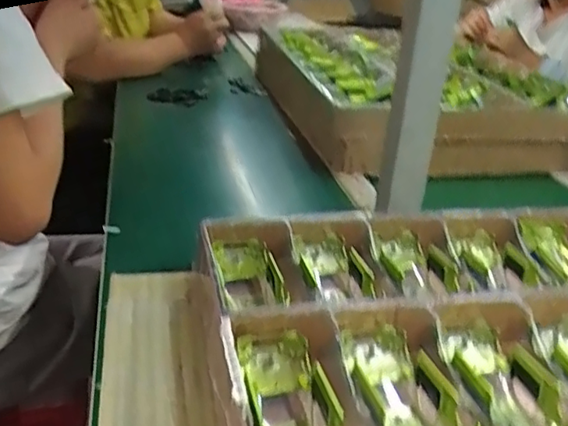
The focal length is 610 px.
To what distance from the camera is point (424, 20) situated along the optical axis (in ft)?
1.914

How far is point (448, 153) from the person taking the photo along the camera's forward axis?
0.839m

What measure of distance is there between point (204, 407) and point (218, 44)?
3.662 feet

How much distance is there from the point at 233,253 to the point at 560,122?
0.558 meters

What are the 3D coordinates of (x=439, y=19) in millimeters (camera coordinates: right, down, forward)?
(150, -186, 584)

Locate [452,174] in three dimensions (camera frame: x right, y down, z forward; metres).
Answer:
(0.239, -0.055, 0.859)

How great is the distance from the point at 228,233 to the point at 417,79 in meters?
0.241

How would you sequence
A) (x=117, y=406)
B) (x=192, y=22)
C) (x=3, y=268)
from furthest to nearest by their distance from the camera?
(x=192, y=22)
(x=3, y=268)
(x=117, y=406)

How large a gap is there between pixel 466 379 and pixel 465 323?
0.065m

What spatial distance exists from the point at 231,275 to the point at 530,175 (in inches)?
21.57

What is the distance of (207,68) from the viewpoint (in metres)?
1.405

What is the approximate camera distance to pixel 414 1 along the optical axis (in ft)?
1.924

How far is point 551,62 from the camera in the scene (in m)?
1.322

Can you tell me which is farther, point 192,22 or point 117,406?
point 192,22

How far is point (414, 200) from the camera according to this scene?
67.4 centimetres

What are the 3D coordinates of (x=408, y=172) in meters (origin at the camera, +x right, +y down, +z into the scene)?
(0.134, -0.043, 0.653)

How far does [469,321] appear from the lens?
487 mm

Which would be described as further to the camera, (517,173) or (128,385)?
(517,173)

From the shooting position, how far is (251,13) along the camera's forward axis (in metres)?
1.690

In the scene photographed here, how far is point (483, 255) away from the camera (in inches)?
24.01

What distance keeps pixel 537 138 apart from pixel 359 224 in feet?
1.332

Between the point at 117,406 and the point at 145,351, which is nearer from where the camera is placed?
the point at 117,406

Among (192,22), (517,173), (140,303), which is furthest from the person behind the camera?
(192,22)
